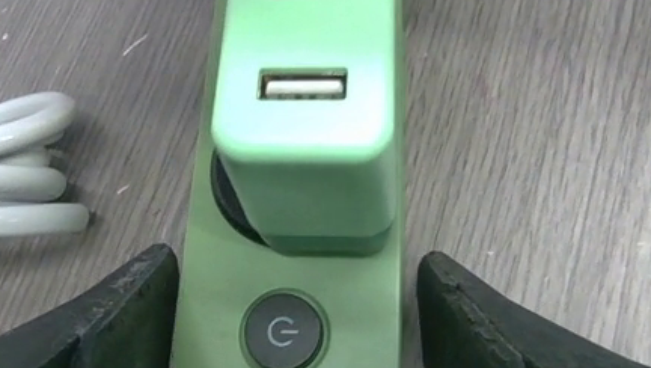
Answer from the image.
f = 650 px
Prompt: In this picture, how far from the camera is pixel 392,236 in centimeters? Leave out the unit.
Response: 13.0

Prompt: In this picture, how far from the camera is pixel 508,160 in centimeters? Leave out the unit.
Response: 16.1

Prompt: In this picture, how far from the camera is pixel 510,352 in centimeters? Leave out the unit.
Response: 8.7

Prompt: In this picture, how far from the camera is pixel 624,3 in centimeters? Leave out the unit.
Response: 17.1

Prompt: In this picture, how far from the camera is pixel 380,147 in centimeters? Leave out the unit.
Response: 8.8

Prompt: In this picture, how far from the camera is pixel 261,23 in centimeters? Leave out the unit.
Response: 9.5

Prompt: So how far is pixel 510,352 from pixel 392,236 in centimeters? Leave out the unit.
Response: 4.6

Prompt: how far away is pixel 351,110 from the camera in this shot
In centimeters, please. Leave out the unit.
Response: 8.9

